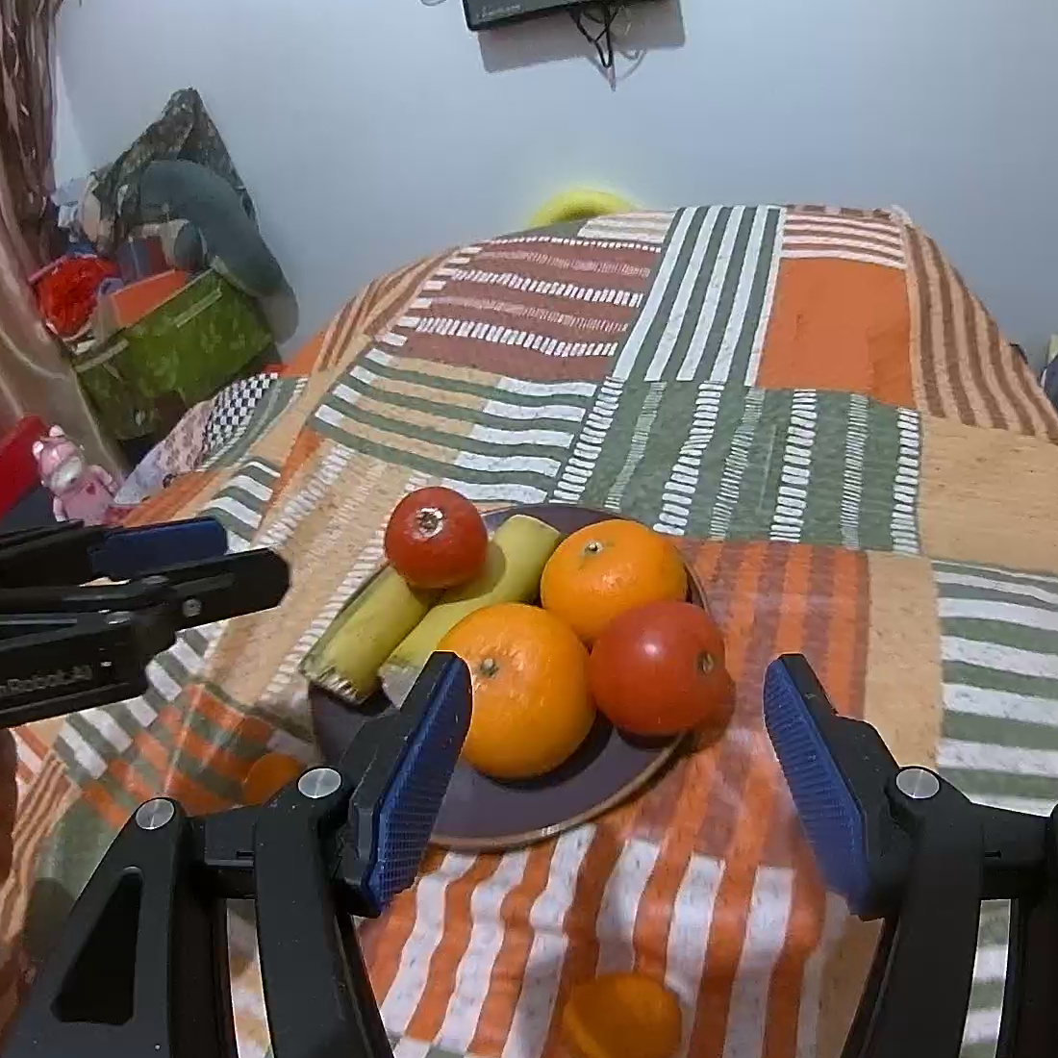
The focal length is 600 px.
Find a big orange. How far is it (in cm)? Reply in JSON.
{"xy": [532, 711], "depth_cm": 19.8}
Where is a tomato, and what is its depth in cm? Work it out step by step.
Location: (436, 533)
Endpoints: (422, 488), (447, 586)
Apparent size = sqrt((447 - 422)^2 + (586 - 488)^2) = 101 px
True size ≈ 4.4 cm
Depth = focal length * true size / apparent size = 600 * 4.4 / 101 = 26.1 cm
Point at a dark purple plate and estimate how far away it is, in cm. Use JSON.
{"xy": [484, 816], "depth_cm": 20.5}
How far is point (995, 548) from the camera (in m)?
0.294
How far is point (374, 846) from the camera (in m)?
0.067
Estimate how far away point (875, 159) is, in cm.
94.0
